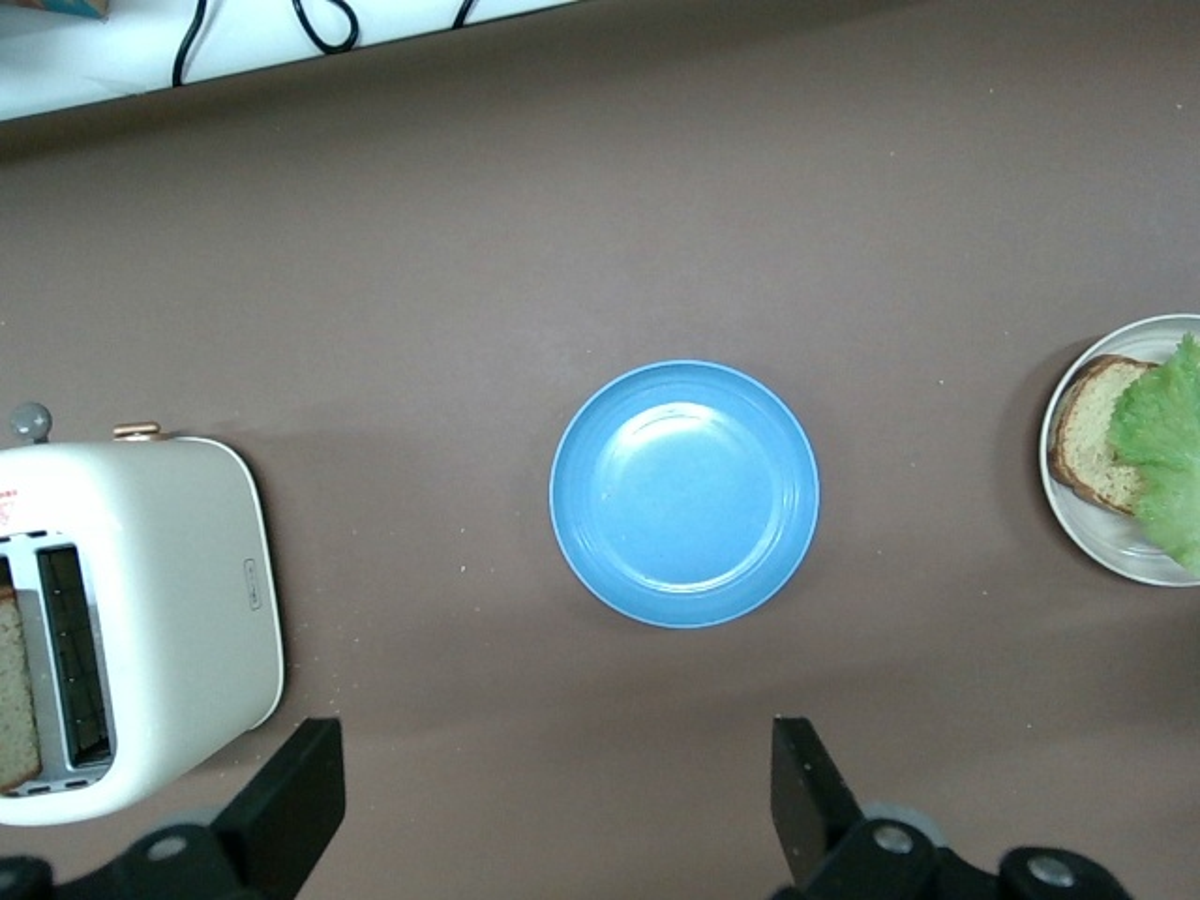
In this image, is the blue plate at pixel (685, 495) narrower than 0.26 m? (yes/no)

Yes.

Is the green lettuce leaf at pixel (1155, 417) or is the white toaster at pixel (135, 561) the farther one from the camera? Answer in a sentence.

The green lettuce leaf, it's more distant.

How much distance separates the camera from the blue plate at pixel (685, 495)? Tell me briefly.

Roughly 0.553 m.

